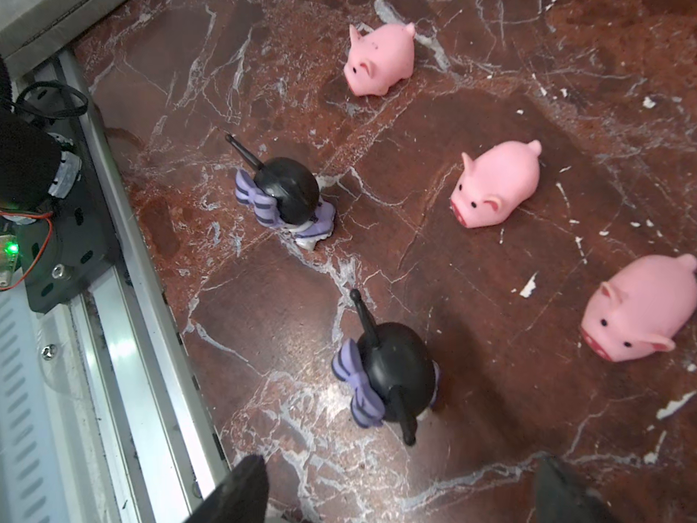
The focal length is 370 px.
Suppose the pig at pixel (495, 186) is rotated so it points at the dark purple-black figurine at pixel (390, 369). Does it then point right or left in the camera's view? Answer: left
If this photo were rotated 90 degrees counterclockwise, would the dark purple-black figurine be below or above the pig? Answer: below
